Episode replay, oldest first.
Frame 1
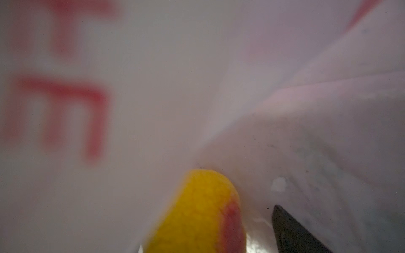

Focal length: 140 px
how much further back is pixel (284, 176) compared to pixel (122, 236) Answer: 3.0 cm.
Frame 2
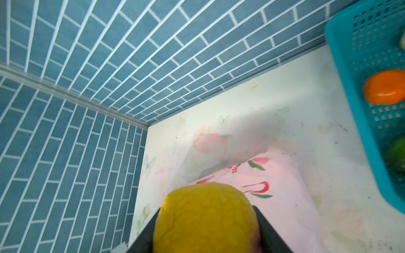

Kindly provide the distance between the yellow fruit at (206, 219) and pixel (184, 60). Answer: 49.3 cm.
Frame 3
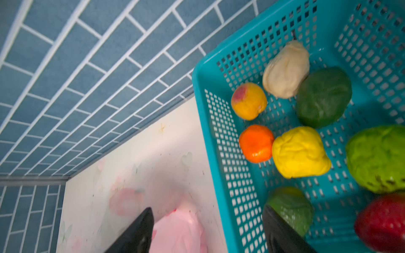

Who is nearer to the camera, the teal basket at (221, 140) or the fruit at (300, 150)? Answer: The fruit.
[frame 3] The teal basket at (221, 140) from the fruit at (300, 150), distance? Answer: 11.0 cm.
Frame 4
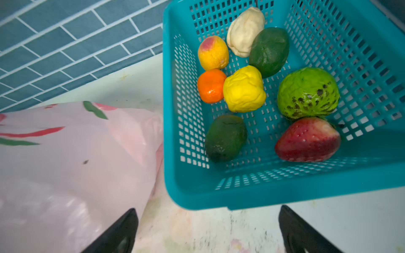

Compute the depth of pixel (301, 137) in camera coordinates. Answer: 18.7 cm.
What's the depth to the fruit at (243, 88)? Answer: 21.5 cm.
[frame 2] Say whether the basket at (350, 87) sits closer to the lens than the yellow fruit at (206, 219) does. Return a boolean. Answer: False
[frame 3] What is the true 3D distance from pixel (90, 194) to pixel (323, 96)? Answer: 75.7 cm.
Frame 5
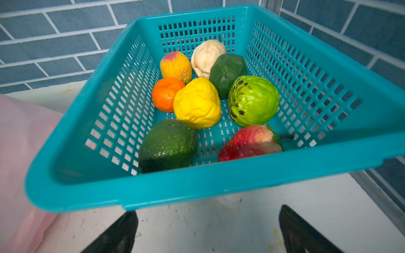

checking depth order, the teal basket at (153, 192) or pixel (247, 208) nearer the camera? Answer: The teal basket at (153, 192).
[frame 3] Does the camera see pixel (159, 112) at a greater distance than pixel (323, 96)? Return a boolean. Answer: True
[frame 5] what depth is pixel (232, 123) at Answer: 22.9 cm.
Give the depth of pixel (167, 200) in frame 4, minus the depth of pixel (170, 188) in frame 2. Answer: -35.1 cm.
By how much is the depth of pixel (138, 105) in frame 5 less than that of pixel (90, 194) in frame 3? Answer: 34.7 cm.
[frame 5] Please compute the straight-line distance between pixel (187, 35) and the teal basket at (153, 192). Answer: 31.2 cm.
